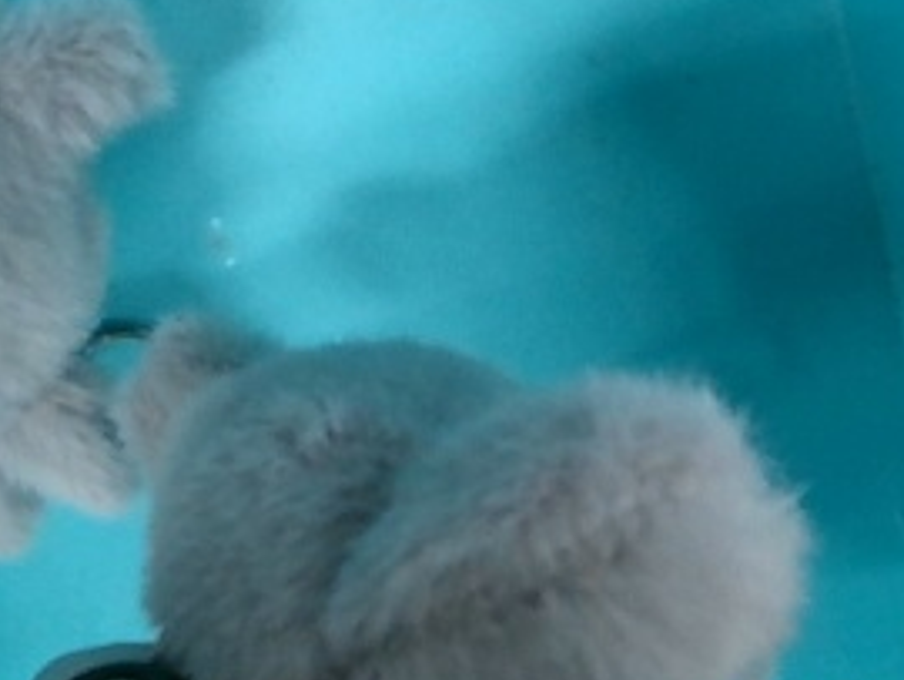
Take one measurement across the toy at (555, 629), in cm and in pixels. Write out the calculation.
True size ≈ 6.0 cm
Opposite edges: (155, 629), (795, 629)
Apparent size = 795 − 155 = 640 px
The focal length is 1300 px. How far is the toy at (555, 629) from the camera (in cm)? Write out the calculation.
Depth = focal length × true size ÷ apparent size = 1300 × 6.0 ÷ 640 = 12.2 cm
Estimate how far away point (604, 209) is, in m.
0.22
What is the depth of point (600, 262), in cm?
22.6
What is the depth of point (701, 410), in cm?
12.3
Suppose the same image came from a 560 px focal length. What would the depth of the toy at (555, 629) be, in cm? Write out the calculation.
Depth = focal length × true size ÷ apparent size = 560 × 6.0 ÷ 640 = 5.2 cm
